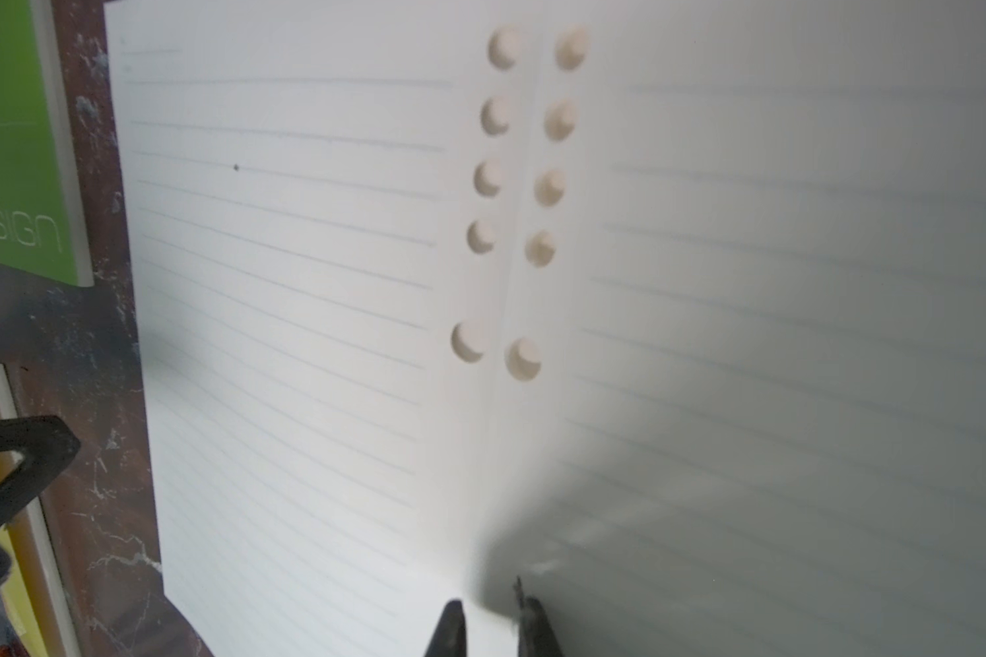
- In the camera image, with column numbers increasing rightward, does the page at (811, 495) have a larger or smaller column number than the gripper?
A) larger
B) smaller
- A
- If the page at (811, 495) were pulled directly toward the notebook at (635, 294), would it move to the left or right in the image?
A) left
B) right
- A
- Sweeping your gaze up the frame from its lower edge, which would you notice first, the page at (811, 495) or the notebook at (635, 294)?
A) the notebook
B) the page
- B
